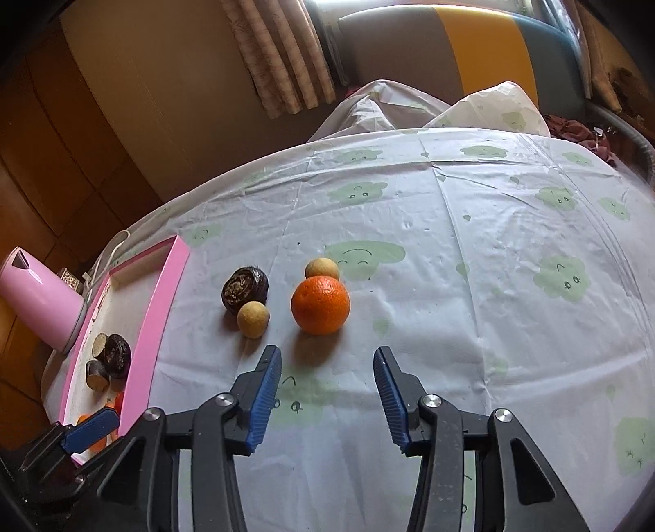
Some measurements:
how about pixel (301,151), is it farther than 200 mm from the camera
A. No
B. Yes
B
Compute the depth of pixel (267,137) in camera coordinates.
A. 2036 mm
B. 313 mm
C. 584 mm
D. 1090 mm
D
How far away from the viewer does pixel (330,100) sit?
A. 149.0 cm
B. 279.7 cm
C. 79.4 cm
C
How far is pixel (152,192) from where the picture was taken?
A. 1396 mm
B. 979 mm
A
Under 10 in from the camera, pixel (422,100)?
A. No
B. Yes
A
